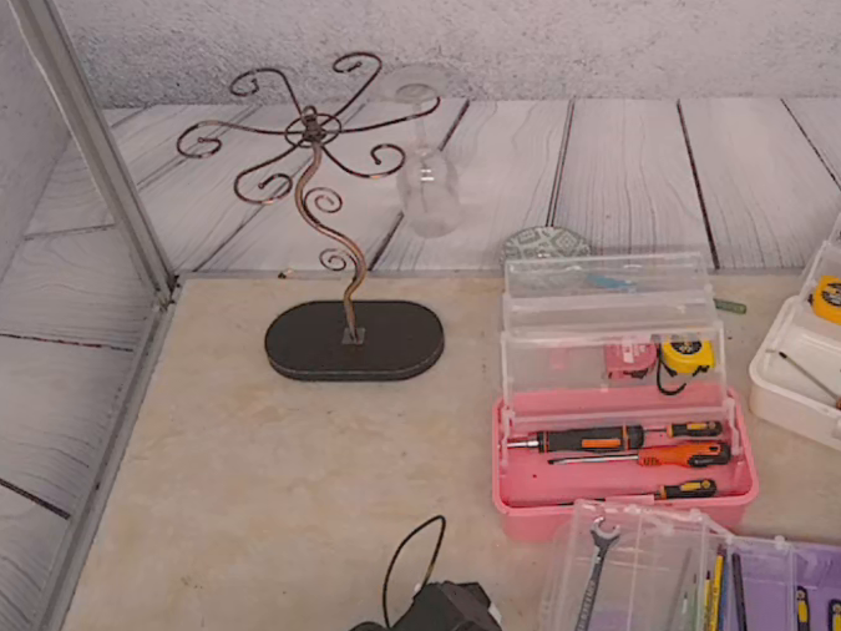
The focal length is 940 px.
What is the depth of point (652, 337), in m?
1.05
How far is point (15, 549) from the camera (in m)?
0.94
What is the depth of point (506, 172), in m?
1.16
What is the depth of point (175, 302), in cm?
123.0
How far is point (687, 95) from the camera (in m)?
1.08
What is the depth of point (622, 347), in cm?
103.6
